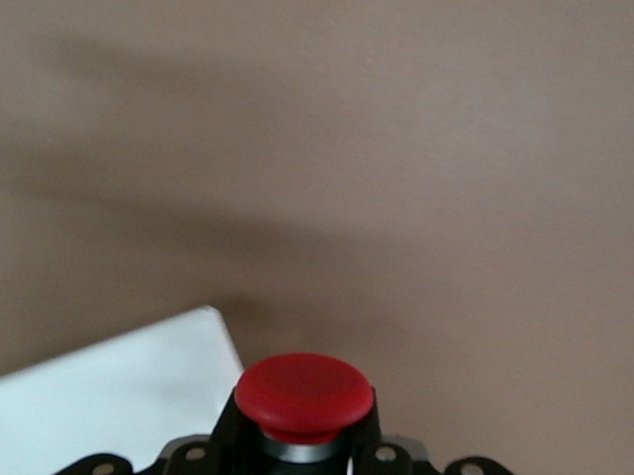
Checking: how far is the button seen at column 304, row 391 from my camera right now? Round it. 14 cm
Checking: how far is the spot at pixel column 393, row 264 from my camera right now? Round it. 38 cm
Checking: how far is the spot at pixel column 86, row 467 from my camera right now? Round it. 11 cm
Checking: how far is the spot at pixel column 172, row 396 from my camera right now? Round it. 33 cm
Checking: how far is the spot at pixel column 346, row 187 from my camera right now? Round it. 37 cm
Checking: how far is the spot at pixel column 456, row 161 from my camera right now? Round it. 37 cm
